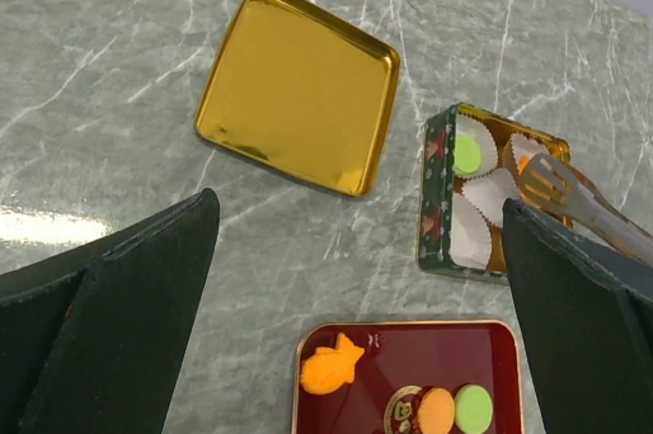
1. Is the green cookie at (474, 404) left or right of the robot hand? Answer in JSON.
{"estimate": "right"}
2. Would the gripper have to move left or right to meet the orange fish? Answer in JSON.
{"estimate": "left"}
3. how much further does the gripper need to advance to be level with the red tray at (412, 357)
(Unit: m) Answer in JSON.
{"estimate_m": 0.064}
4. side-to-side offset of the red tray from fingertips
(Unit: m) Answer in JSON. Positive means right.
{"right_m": 0.037}
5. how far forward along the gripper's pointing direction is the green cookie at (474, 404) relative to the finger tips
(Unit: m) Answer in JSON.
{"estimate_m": 0.032}
